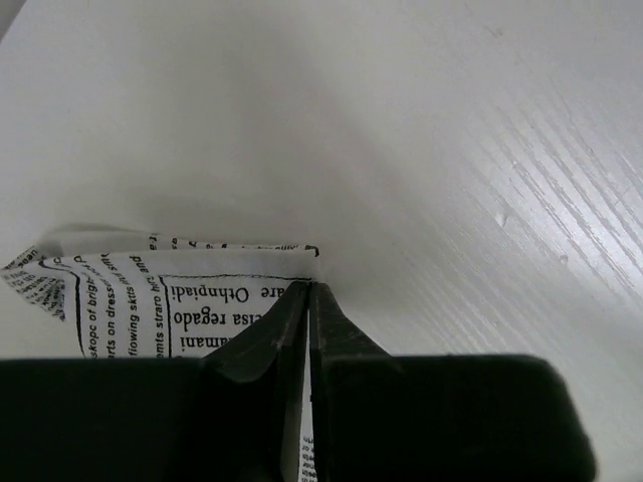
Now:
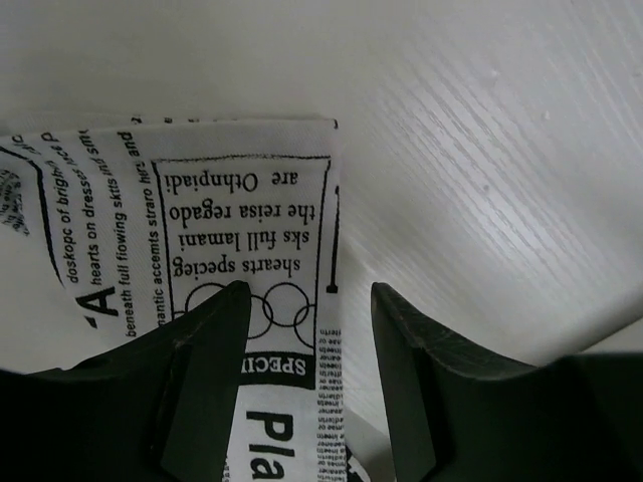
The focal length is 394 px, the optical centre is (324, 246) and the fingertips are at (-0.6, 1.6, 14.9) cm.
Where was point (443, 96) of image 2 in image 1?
[448, 232]
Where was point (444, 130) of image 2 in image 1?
[446, 260]
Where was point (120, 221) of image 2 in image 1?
[133, 322]
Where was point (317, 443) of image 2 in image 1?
out of view
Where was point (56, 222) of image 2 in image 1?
[86, 319]
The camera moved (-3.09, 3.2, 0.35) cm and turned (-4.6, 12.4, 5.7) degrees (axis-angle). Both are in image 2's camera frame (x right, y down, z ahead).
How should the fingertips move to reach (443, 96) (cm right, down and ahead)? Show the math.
Same point in image 1: (448, 232)
Lens distortion: small
With the camera's turn undone = (448, 232) rotated by (4.6, -12.4, -5.7) degrees = (356, 194)
Shift in y = 194 − 96 = 98 px
Pixels from centre = 194 − 246 = -52 px
Depth = (focal length × move down − pixels from centre × move ahead) / shift = (394 × 3.2 − (-52) × 0.35) / 98 = (1260.8 − (-18.2)) / 98 = 1279 / 98 = 13.1 cm
Right of the camera = (x − centre x) × depth / focal length = (443 − 324) × 13.1 / 394 = 4.0 cm
Down from the camera = (y − centre y) × depth / focal length = (96 − 246) × 13.1 / 394 = -5.0 cm
Offset = (right, down, depth) − fingertips = (4.0, -5.0, 13.1) − (-0.6, 1.6, 14.9) = (4.6, -6.6, -1.8) cm
Would the fingertips close on that exact spot? no
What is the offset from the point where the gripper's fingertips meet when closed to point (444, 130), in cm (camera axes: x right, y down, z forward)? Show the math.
Same point in image 1: (446, 260)
Lens distortion: small
With the camera's turn undone = (446, 260) rotated by (4.6, -12.4, -5.7) degrees = (357, 221)
Shift in y = 221 − 130 = 91 px
Pixels from centre = 221 − 246 = -25 px
Depth = (focal length × move down − pixels from centre × move ahead) / shift = (394 × 3.2 − (-25) × 0.35) / 91 = (1260.8 − (-8.75)) / 91 = 1269.55 / 91 = 14.0 cm
Right of the camera = (x − centre x) × depth / focal length = (444 − 324) × 14.0 / 394 = 4.3 cm
Down from the camera = (y − centre y) × depth / focal length = (130 − 246) × 14.0 / 394 = -4.1 cm
Offset = (right, down, depth) − fingertips = (4.3, -4.1, 14.0) − (-0.6, 1.6, 14.9) = (4.9, -5.7, -0.9) cm
Would the fingertips close on that exact spot? no
